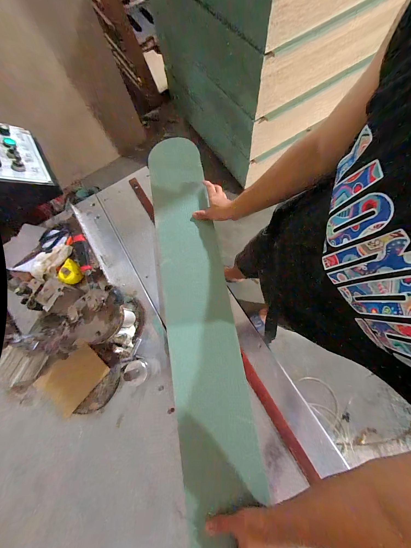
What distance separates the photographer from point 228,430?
0.538 metres

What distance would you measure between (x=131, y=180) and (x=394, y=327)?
84.6 centimetres

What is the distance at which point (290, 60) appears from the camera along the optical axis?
0.891 meters

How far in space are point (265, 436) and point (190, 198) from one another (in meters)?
0.726

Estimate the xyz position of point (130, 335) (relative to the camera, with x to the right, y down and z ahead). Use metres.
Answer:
(-0.220, 0.179, 0.617)

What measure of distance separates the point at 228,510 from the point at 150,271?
62.4 cm

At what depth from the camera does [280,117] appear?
3.691 feet

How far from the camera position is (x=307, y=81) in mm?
1000

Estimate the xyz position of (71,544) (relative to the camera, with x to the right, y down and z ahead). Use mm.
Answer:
(-315, 637, 497)

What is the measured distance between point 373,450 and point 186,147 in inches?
70.82

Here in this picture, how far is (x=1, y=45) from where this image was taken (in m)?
1.292

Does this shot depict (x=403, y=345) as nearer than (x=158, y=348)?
Yes

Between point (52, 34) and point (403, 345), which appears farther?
point (52, 34)

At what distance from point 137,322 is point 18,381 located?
1.074 ft

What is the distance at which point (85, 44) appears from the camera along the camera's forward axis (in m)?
1.299

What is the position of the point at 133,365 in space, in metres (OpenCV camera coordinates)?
(-0.170, 0.214, 0.496)

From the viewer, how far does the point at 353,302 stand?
26.9 cm

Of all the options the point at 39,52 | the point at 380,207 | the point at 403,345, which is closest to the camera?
the point at 380,207

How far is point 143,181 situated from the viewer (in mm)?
789

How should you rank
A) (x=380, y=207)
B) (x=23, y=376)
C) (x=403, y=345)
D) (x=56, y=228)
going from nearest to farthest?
1. (x=380, y=207)
2. (x=403, y=345)
3. (x=23, y=376)
4. (x=56, y=228)

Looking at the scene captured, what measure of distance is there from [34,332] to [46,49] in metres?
1.616

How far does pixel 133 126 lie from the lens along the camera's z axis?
1.569 m

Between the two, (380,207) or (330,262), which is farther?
(330,262)
